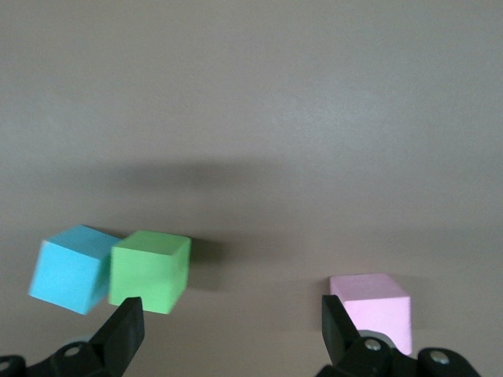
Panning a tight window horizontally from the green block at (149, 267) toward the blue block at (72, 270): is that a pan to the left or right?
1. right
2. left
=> 2
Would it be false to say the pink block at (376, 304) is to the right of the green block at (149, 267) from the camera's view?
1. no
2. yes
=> 1
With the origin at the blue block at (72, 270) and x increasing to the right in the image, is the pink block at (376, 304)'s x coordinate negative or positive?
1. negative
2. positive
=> 2
